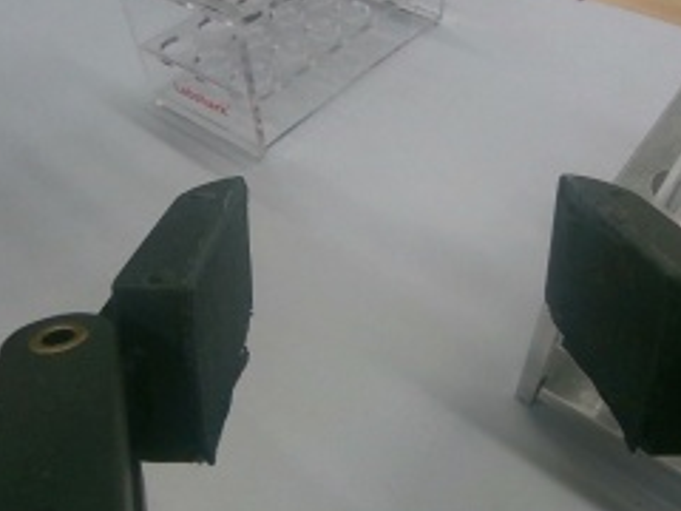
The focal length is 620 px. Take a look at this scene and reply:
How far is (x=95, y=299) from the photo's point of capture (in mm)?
240

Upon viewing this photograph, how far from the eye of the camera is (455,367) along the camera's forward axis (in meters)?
0.214

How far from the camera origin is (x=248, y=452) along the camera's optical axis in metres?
0.198

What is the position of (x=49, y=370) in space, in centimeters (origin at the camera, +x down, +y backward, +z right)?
(1.2, -6.5, -3.0)

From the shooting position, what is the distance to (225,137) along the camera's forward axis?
295mm

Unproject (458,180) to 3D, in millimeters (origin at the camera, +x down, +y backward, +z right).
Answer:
(-34, -274, 53)

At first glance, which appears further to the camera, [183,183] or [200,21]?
[183,183]

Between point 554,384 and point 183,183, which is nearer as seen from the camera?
point 554,384

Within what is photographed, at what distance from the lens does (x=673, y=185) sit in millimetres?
163

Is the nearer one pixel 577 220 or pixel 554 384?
pixel 577 220

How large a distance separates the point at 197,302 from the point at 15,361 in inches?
0.78

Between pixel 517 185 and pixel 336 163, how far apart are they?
8.3cm

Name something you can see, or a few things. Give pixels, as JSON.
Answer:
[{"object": "metal rack", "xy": [608, 407]}]

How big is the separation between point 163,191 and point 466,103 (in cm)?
15.5

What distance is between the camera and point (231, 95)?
27.0 centimetres

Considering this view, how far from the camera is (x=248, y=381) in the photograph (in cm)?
21.5

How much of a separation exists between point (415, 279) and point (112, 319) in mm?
174

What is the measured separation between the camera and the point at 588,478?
0.617 feet
